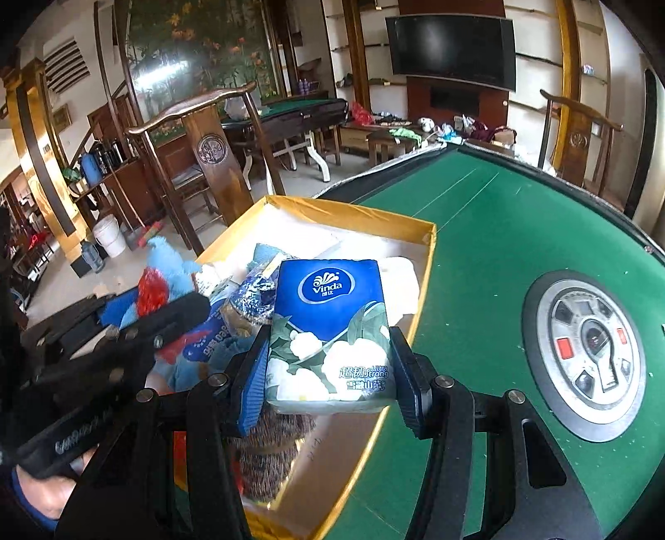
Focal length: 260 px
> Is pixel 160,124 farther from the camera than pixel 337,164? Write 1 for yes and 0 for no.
0
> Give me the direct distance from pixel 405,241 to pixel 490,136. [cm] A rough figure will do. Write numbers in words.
Two hundred twenty-two centimetres.
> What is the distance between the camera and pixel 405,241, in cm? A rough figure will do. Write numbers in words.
Twenty-eight centimetres.
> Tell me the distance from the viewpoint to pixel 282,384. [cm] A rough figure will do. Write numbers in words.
Nine centimetres.
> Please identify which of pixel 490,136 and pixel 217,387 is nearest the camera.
Pixel 217,387.
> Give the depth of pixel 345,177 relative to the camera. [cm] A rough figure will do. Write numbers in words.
Two hundred twenty-one centimetres.
